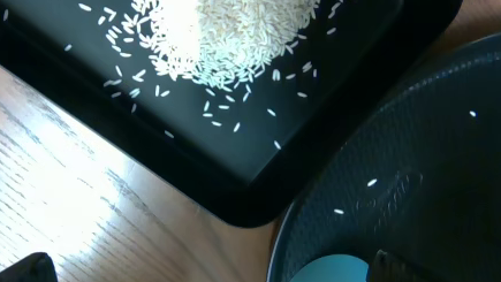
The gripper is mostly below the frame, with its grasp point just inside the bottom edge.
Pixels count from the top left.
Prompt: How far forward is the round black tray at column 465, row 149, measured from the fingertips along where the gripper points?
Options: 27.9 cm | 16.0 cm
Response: 16.0 cm

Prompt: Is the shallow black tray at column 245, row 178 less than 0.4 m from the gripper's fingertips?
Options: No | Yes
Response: Yes

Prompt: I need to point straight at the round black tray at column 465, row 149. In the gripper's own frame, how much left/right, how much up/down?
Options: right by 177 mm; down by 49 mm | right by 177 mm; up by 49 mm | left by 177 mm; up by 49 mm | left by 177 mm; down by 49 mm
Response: right by 177 mm; down by 49 mm

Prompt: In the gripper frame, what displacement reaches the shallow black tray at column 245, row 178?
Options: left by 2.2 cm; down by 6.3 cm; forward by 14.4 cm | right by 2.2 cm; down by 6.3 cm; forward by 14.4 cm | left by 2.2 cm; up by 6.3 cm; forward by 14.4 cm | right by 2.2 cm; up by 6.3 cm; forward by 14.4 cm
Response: right by 2.2 cm; down by 6.3 cm; forward by 14.4 cm

